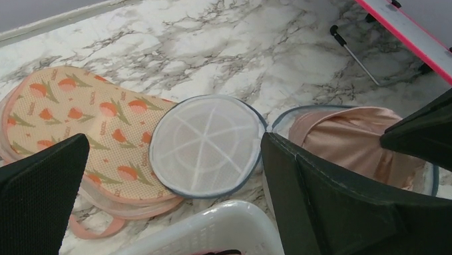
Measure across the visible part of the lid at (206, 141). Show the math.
Actual size ~ 15.2 cm
Edges: (194, 198), (216, 95)
Size in the image = sqrt((216 - 194)**2 + (198 - 95)**2) = 105 px
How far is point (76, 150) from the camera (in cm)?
13.1
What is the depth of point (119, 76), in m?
0.506
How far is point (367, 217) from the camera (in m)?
0.063
